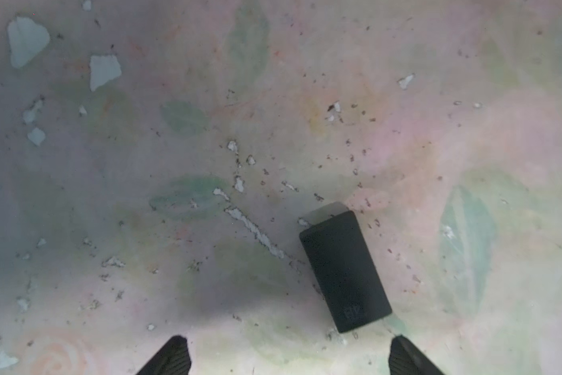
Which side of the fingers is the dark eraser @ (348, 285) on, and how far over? Something like 2.3 cm right.
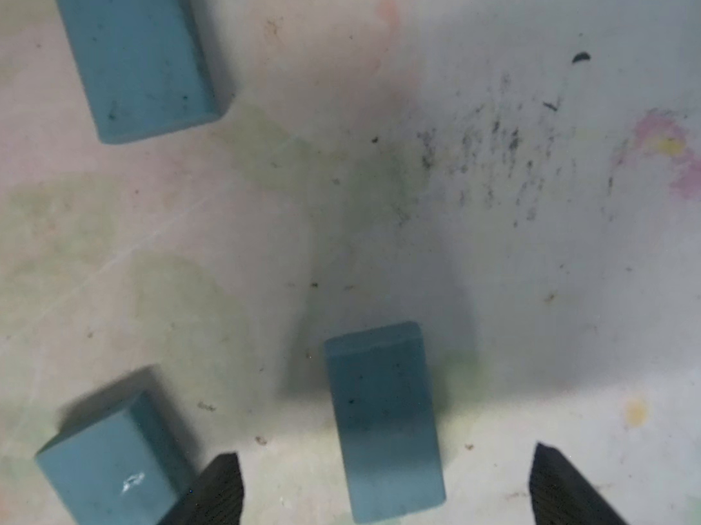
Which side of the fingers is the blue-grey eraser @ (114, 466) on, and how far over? Something like 6.3 cm left.
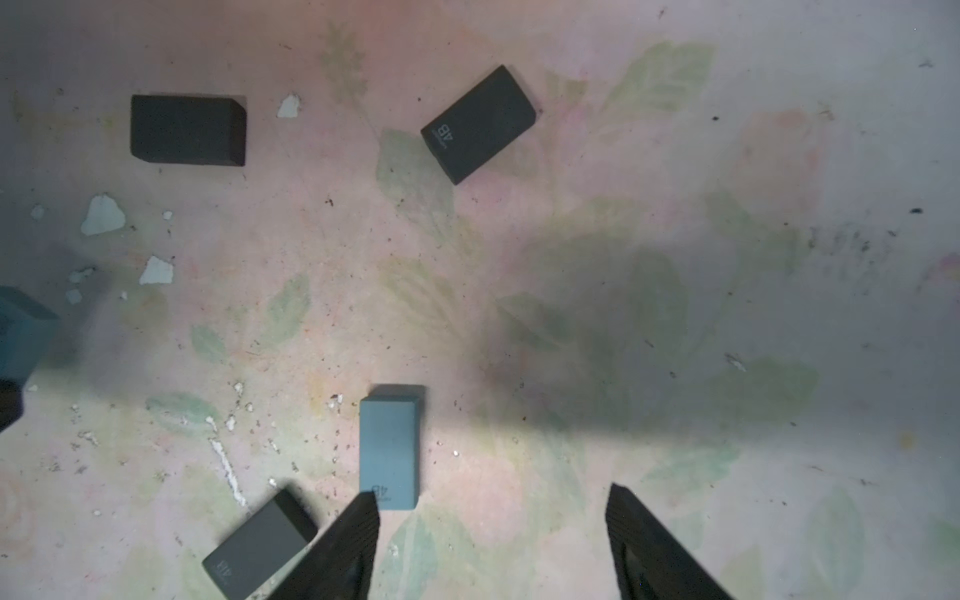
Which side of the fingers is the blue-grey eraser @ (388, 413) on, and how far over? Something like 4.2 cm left.
